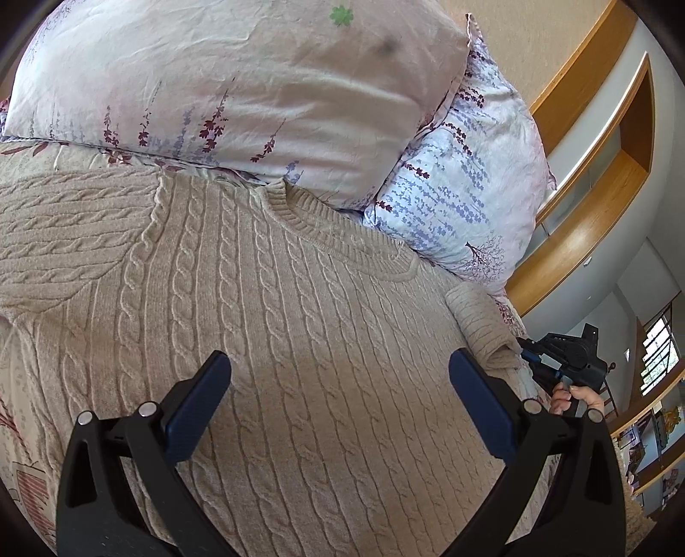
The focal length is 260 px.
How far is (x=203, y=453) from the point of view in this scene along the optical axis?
0.084m

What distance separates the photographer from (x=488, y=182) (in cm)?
35.0

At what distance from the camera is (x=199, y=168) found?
220mm

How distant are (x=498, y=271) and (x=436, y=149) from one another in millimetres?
267

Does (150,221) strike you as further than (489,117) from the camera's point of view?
No

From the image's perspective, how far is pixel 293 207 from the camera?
26.9 centimetres

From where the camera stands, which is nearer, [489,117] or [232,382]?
[232,382]

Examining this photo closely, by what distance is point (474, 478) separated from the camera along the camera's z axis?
0.482 ft

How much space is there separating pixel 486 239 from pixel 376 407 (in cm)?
35.2

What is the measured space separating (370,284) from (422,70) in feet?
0.833

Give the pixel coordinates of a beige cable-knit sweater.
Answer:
(266,309)

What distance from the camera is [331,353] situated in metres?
0.169

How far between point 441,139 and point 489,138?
108mm

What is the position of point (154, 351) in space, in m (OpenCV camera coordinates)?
(-0.090, 0.034, 0.100)

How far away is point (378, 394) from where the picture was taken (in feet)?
0.544

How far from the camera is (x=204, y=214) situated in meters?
0.179

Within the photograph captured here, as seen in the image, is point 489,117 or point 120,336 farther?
point 489,117

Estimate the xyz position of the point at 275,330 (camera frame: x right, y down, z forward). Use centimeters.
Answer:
(-4.0, 3.1, 15.5)
